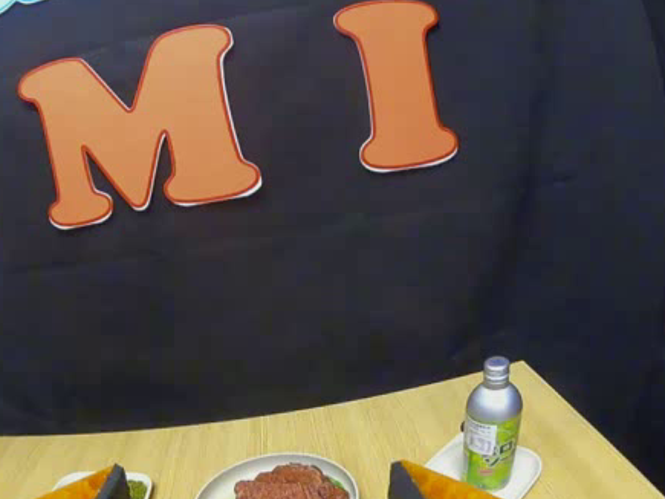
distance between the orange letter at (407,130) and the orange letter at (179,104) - 35.3 cm
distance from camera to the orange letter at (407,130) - 72.6 cm
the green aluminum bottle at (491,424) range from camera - 43.5 cm
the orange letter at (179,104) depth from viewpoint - 72.1 cm
